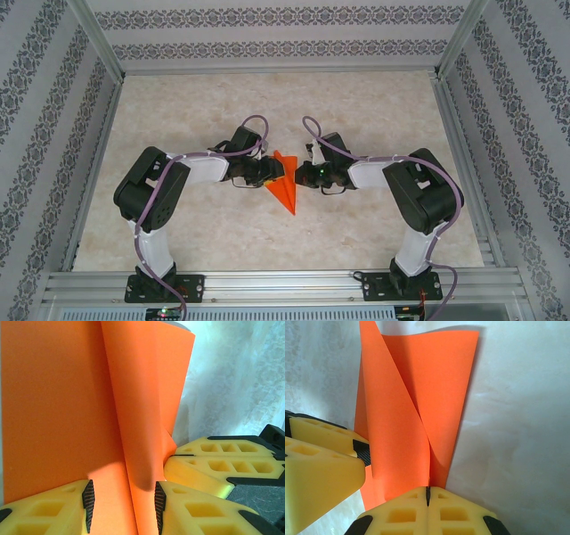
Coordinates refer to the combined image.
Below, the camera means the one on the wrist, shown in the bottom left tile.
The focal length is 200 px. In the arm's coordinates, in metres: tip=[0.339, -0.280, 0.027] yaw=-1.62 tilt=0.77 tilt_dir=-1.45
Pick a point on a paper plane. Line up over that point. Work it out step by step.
Paper plane: at (55, 397)
Spot straight below the gripper: (111, 480)
Gap right in the picture ~ -0.023 m
Gap up in the picture ~ 0.047 m
Picture right, in the arm's axes = (cos(yaw), sin(yaw)) = (cos(-1.62), sin(-1.62)) = (-0.049, -0.999)
Picture up, in the arm's axes = (-sin(yaw), cos(yaw)) = (0.999, -0.049)
Move = gap right * picture right + gap up * picture up = -0.023 * (-0.049, -0.999) + 0.047 * (0.999, -0.049) = (0.048, 0.021) m
Target = tip + move = (0.339, -0.280) + (0.048, 0.021) = (0.387, -0.259) m
Length of the move = sqrt(0.048**2 + 0.021**2) = 0.052 m
Lined up already (within 0.02 m)? 0.052 >= 0.02, so no
